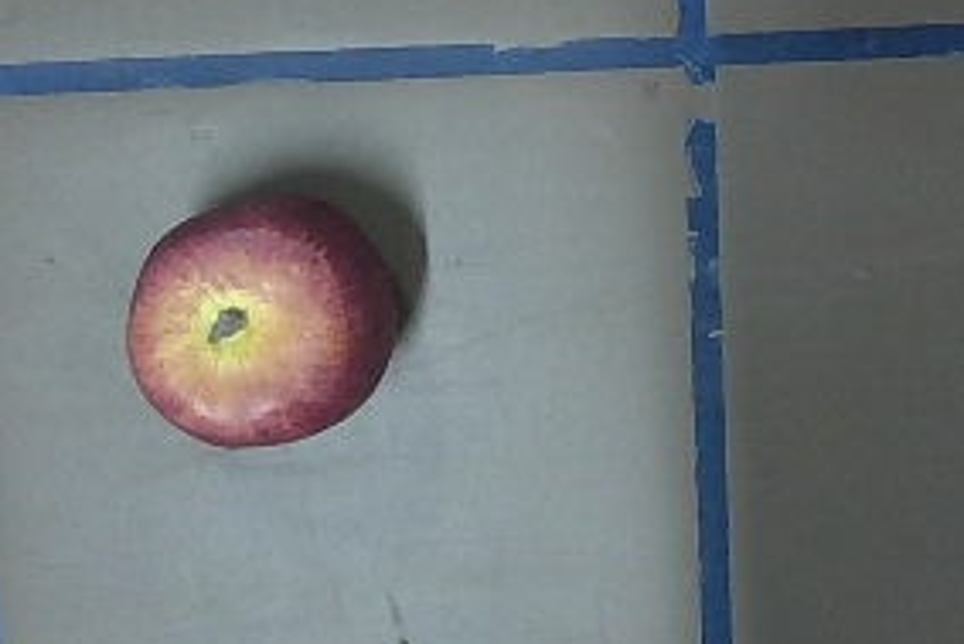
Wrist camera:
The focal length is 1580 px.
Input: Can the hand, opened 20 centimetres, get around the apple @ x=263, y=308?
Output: Yep.
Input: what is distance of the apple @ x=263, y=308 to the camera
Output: Approximately 45.0 centimetres.
